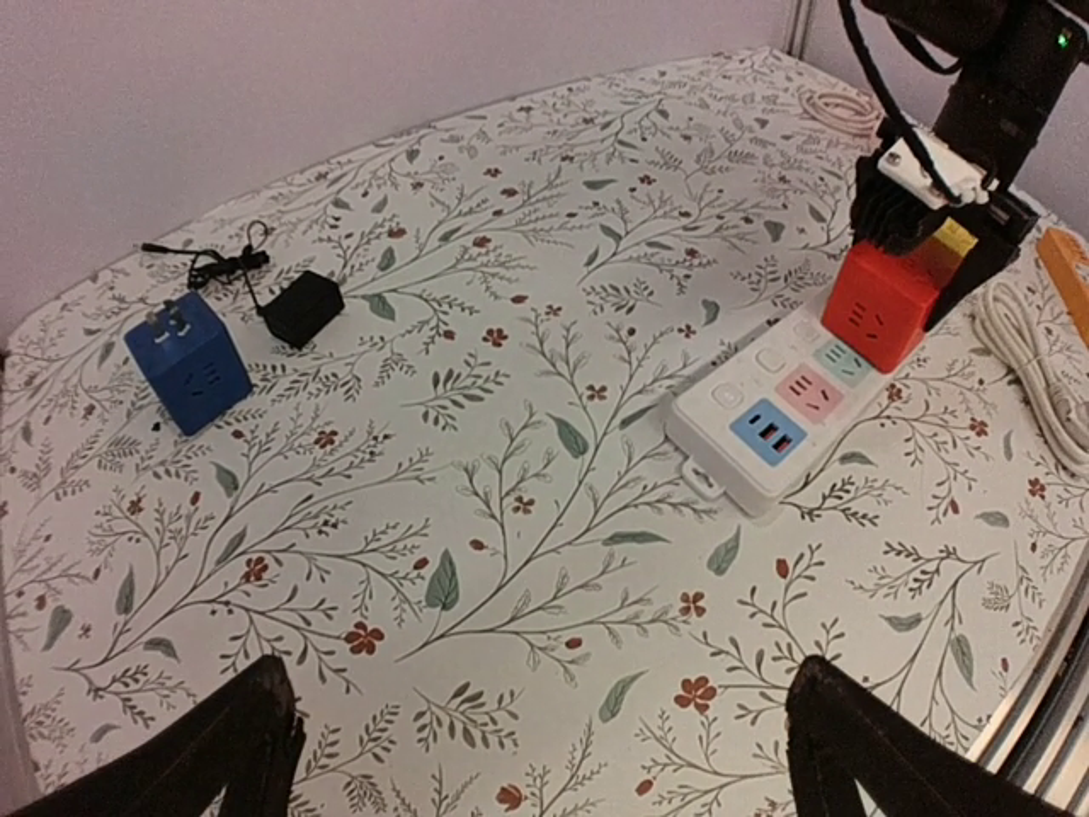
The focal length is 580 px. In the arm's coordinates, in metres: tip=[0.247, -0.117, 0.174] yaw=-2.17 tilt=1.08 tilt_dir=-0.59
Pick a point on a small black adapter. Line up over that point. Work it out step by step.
Small black adapter: pixel (312, 302)
Where the gripper would land: (542, 749)
Gap right in the image ≈ -0.160 m
Gap up in the image ≈ 0.266 m
Image right, in the arm's axes = (cos(yaw), sin(yaw)) = (cos(-2.17), sin(-2.17)) = (-0.564, -0.826)
Image up, in the arm's axes = (-sin(yaw), cos(yaw)) = (0.826, -0.564)
Move = gap right × image right + gap up × image up = -0.160 × (-0.564, -0.826) + 0.266 × (0.826, -0.564) = (0.310, -0.018) m
New position = tip + move = (0.247, -0.117) + (0.310, -0.018) = (0.557, -0.135) m
Length of the move = √(0.310² + (-0.018)²) = 0.311 m
Lined up to begin with (within 0.02 m)? 0.311 ≥ 0.02, so no
